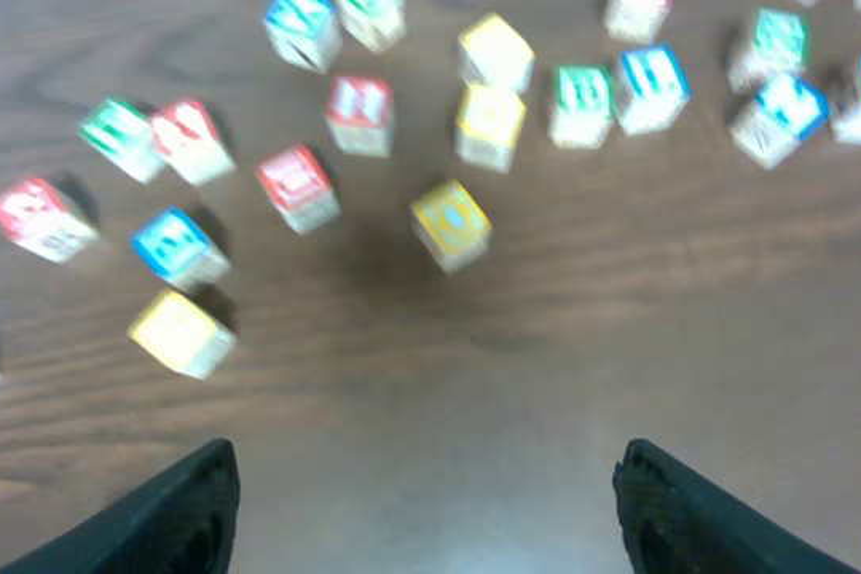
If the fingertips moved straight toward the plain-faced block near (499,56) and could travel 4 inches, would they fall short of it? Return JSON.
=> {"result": true}
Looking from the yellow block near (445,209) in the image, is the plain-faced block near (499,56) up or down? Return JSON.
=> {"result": "up"}
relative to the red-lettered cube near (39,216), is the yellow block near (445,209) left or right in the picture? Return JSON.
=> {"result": "right"}
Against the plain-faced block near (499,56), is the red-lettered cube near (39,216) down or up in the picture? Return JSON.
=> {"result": "down"}
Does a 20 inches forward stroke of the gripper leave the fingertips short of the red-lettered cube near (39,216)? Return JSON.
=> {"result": false}
